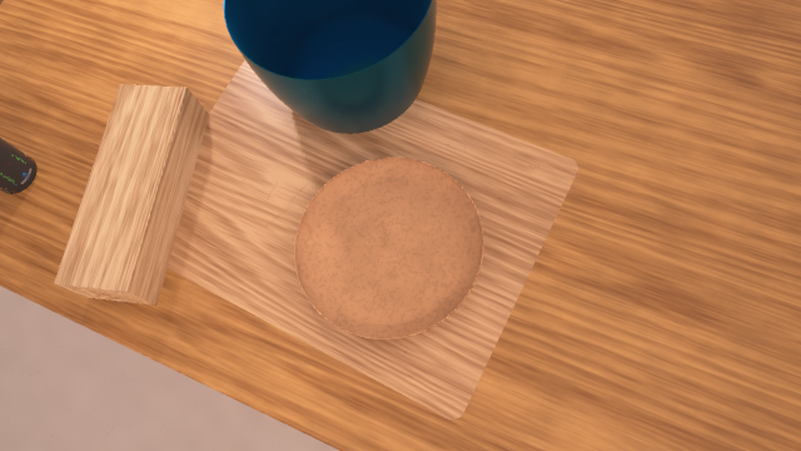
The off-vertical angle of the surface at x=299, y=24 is 16°.
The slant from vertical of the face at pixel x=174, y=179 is 0°.
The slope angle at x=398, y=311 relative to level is 0°.
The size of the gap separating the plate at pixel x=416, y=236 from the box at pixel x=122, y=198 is 15.0 centimeters.
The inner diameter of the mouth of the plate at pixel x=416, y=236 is 20.2 centimeters.
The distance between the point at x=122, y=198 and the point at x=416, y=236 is 32.3 centimeters.
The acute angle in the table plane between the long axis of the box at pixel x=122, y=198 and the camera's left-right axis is 82°.
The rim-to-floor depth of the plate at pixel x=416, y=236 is 1.5 centimeters.
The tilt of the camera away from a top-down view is 22°.
